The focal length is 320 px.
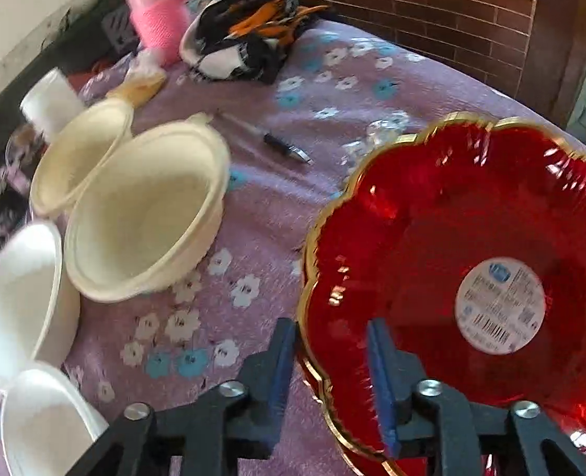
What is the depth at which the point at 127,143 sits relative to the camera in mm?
239

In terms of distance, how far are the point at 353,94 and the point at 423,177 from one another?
17.4cm

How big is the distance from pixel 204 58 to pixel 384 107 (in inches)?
8.74

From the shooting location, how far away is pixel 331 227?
0.13 meters

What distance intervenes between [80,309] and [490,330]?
0.931 ft

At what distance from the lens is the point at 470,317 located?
4.69 inches

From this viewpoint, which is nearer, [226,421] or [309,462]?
[226,421]

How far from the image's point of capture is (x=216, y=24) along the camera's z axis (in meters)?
0.32

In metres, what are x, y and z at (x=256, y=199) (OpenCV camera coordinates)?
(-0.026, -0.027, 0.228)

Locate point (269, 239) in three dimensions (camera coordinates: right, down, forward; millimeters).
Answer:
(-15, 1, 213)

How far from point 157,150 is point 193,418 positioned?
0.23m

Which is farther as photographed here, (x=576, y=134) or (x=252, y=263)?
(x=576, y=134)

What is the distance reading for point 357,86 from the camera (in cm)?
27.5

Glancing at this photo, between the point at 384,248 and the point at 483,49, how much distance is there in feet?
2.76

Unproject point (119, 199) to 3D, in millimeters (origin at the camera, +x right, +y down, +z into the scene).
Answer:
(-150, -33, 246)

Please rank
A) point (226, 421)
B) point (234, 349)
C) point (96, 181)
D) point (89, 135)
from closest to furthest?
point (226, 421) → point (234, 349) → point (96, 181) → point (89, 135)

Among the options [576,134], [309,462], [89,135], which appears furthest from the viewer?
[576,134]

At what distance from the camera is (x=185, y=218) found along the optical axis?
24.2cm

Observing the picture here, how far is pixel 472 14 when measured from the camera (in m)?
0.57

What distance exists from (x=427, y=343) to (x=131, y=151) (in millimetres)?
255

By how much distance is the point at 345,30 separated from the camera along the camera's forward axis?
342 mm

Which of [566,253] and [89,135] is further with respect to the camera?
[89,135]

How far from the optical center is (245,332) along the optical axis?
18.4 cm
